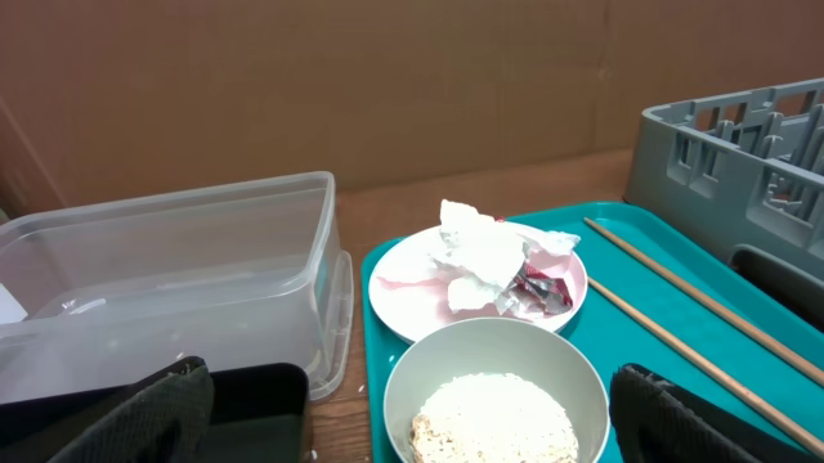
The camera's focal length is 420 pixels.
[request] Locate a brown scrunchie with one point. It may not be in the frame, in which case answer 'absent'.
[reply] absent
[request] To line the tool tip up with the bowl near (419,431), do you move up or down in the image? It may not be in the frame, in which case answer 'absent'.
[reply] down
